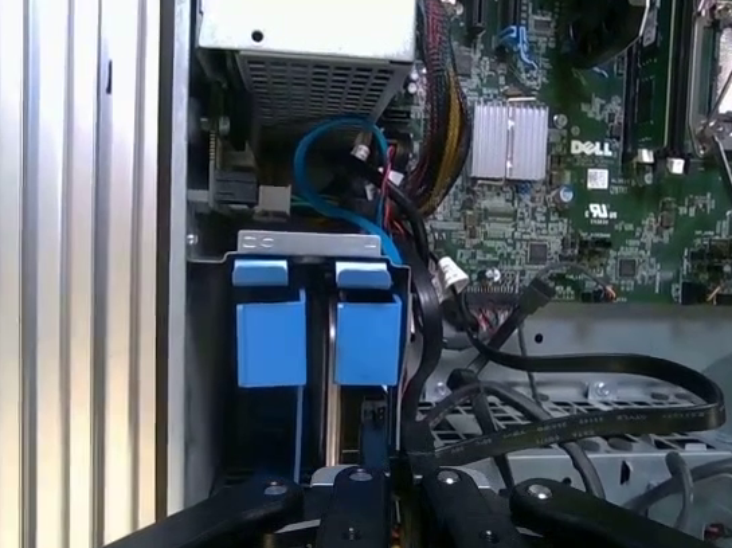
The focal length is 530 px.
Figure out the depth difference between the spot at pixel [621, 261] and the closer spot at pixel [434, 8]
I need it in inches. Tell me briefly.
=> Something like 3.8 in.
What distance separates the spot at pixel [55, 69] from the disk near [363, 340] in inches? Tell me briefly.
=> roughly 10.0 in
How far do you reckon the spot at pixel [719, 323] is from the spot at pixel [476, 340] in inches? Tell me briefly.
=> 6.8 in or so.
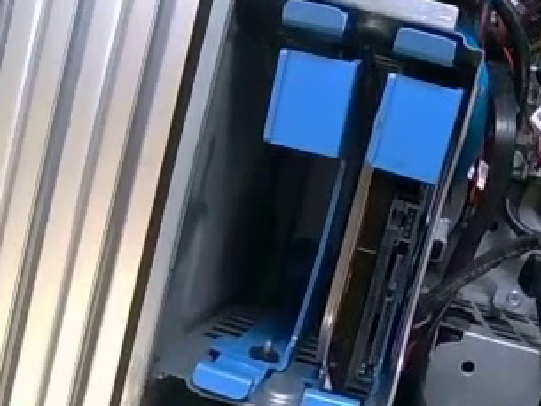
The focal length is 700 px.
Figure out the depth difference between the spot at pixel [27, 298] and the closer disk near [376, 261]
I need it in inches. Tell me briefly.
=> Something like 7.1 in.
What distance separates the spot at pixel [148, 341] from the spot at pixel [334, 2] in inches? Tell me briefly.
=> roughly 4.1 in
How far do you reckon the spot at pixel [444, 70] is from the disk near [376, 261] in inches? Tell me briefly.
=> 2.2 in or so.
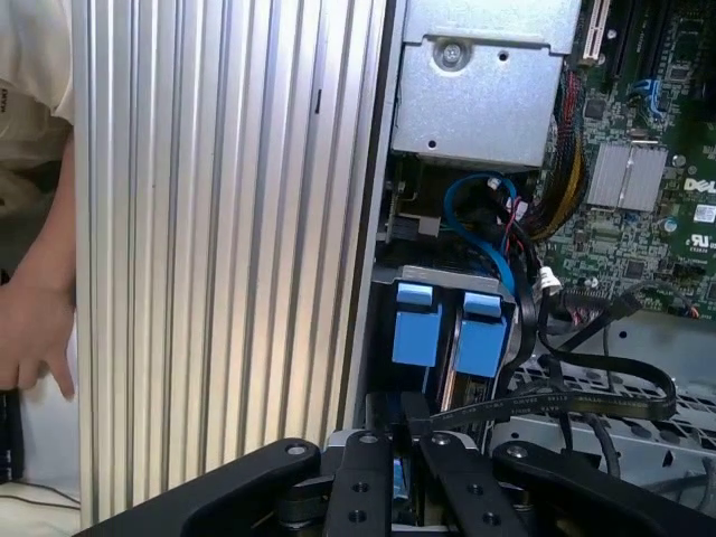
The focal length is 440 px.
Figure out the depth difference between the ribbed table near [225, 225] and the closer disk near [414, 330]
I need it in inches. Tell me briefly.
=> Something like 6.6 in.
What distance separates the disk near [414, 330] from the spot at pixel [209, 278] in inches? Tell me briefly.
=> roughly 9.6 in
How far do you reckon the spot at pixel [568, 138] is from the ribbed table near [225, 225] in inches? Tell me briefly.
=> 10.6 in or so.
